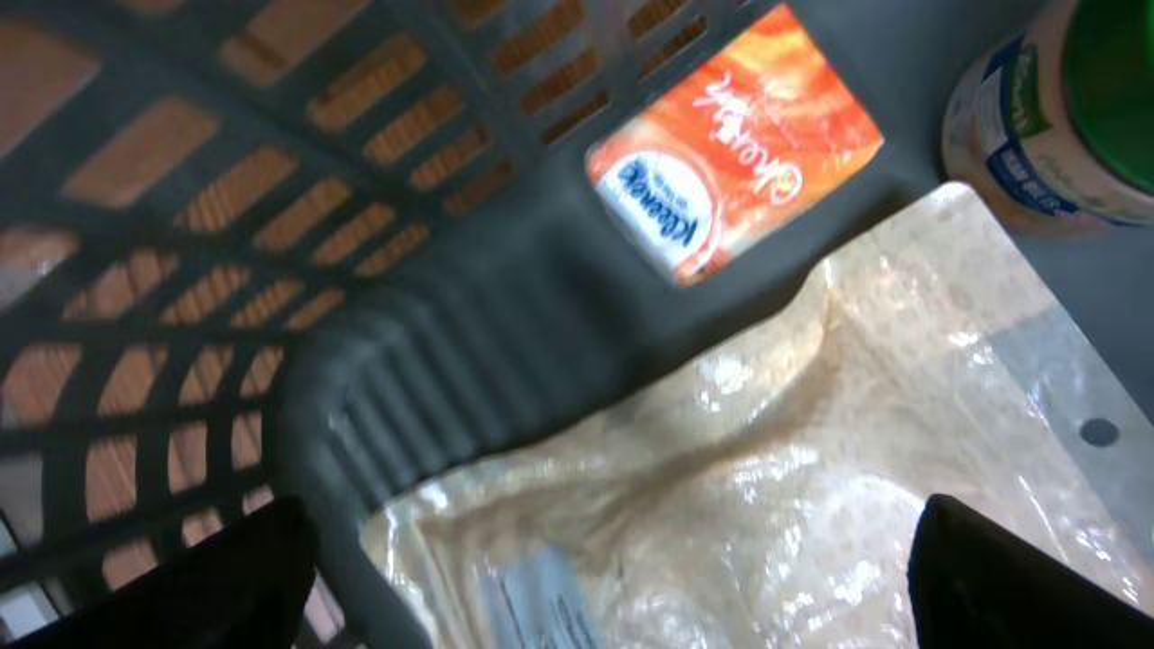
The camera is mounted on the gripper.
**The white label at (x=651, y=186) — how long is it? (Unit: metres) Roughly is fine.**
0.04 m

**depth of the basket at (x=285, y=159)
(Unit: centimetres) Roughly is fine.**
12 cm

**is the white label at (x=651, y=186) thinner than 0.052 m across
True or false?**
true

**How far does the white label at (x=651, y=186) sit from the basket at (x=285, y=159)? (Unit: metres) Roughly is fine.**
0.10 m

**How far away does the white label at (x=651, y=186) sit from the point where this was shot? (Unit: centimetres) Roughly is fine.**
17 cm

